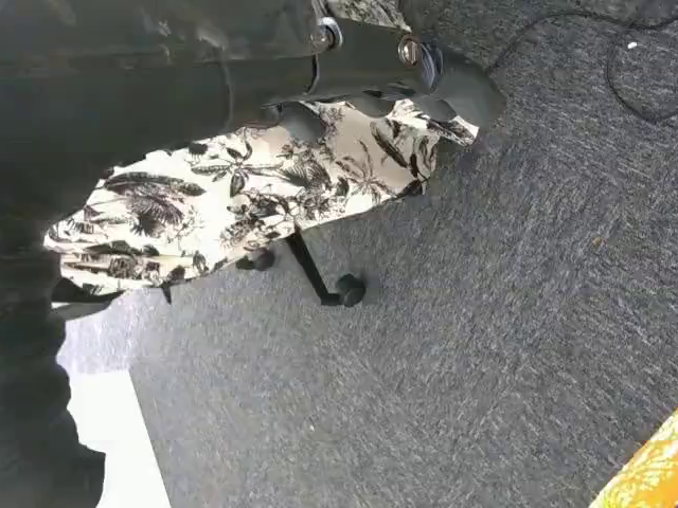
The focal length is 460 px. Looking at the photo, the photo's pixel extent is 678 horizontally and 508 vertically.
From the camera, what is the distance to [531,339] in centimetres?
57.3

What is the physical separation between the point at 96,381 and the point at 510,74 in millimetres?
2332

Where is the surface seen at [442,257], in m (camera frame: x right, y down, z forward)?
(0.161, 0.006, 0.692)

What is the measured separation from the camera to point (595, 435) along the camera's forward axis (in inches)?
19.90

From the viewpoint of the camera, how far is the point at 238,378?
1.256m

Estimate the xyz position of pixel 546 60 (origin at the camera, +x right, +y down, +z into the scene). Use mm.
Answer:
(268, -251, 561)

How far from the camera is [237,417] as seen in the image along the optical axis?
1259 millimetres

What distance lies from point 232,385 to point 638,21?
3.944ft

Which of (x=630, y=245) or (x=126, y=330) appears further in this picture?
(x=126, y=330)

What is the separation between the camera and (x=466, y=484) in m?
0.660

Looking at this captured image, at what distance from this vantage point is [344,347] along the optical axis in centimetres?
88.9

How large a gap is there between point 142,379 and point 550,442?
174.4 centimetres

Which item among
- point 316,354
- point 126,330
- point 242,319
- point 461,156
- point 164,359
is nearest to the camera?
point 461,156

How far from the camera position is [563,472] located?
0.539 meters

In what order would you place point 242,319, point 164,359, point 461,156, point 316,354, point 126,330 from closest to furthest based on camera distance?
point 461,156, point 316,354, point 242,319, point 164,359, point 126,330

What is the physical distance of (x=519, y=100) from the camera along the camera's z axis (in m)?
0.590

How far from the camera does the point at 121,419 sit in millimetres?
2079

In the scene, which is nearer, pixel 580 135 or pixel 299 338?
pixel 580 135

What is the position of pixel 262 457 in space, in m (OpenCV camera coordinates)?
(-0.190, 0.513, 1.159)

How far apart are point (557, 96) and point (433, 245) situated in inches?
10.83

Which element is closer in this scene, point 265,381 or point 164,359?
point 265,381

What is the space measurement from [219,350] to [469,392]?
34.55 inches

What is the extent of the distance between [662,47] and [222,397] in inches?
50.23
